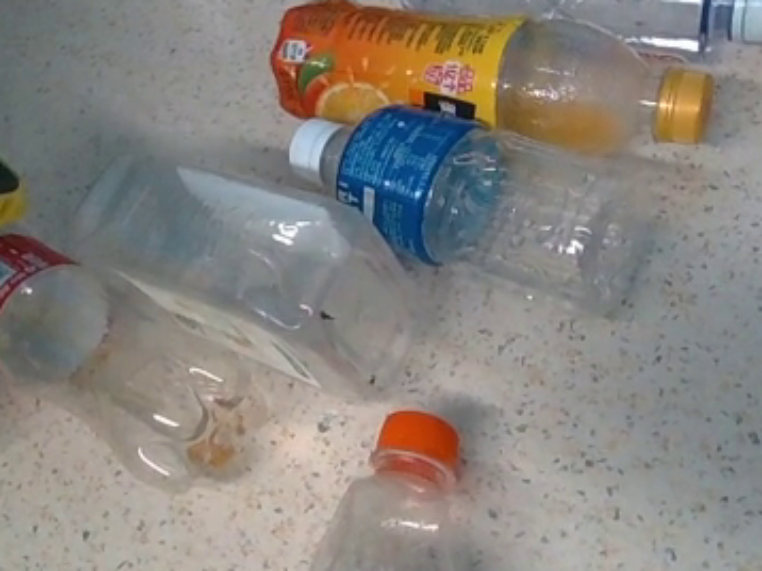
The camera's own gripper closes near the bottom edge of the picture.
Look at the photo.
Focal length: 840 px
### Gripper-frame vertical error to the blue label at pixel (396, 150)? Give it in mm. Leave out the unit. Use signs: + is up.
-44

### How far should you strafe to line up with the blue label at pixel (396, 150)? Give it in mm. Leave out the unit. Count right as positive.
+10

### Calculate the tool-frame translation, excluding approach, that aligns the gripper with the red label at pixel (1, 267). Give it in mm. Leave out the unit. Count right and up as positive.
(-168, -104)

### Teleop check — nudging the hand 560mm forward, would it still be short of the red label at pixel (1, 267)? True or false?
false

